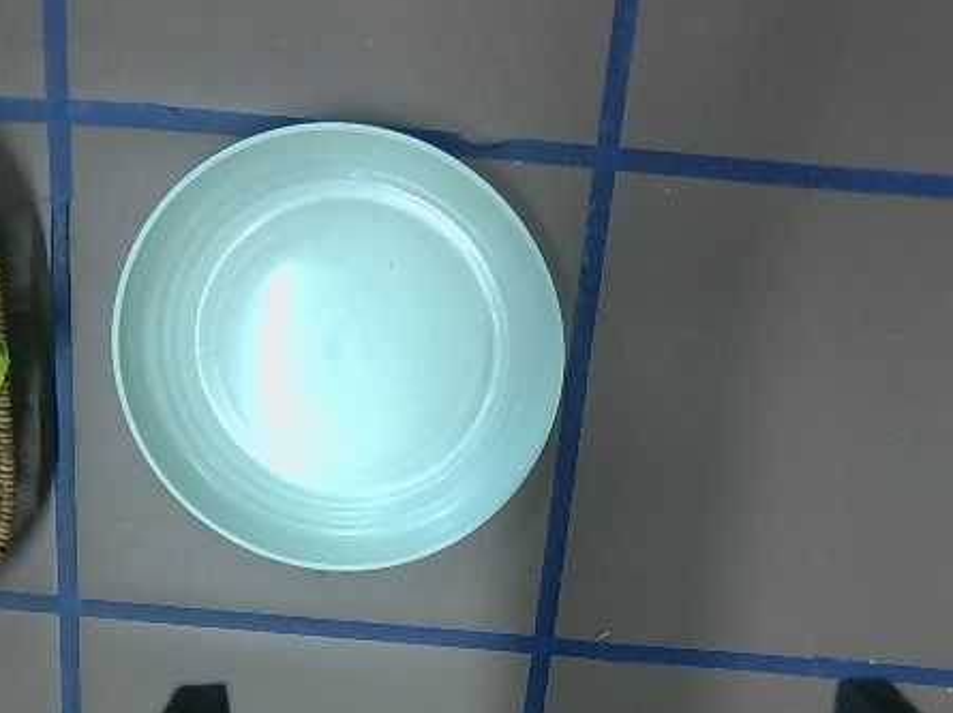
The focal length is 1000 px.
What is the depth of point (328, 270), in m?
0.446
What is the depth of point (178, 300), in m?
0.444
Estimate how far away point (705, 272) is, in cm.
45.0
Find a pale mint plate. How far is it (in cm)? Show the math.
Pixel: (339, 335)
Edge pixels: (112, 345), (562, 345)
Size in the image = 562 - 112 = 450 px
Physical size ≈ 19.6 cm
Distance = focal length · physical size / size in the image = 1000 · 19.6 / 450 = 43.6 cm
